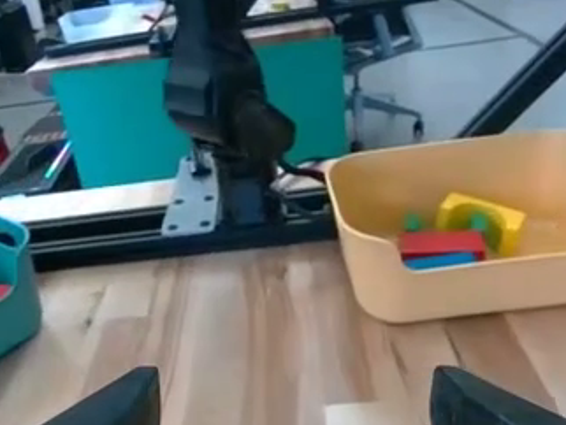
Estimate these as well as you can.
**Test item: indicate whether the yellow bin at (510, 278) is located left or right of the gripper. Reply in plain English.**
I'd say right.

**Would a 53cm advance of the TCP along its approach vector fall short of the yellow bin? Write 1 for yes and 0 for no.**
0

